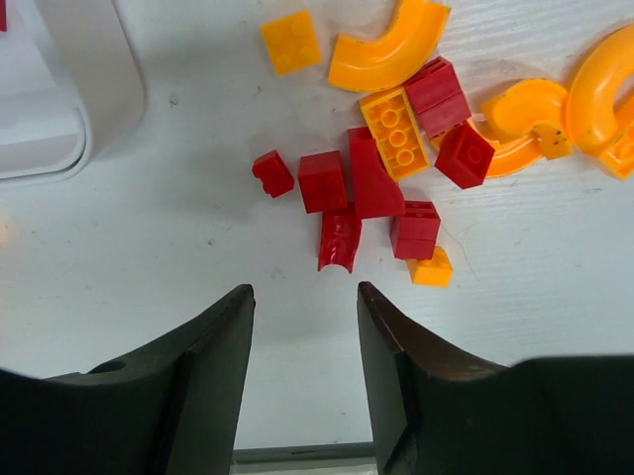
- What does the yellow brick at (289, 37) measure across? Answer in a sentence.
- My estimate is 16 mm.
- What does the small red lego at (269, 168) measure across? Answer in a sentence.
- My estimate is 11 mm.
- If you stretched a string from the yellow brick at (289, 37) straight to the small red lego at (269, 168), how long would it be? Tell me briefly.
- 48 mm or so.
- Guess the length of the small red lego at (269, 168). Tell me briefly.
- Roughly 17 mm.
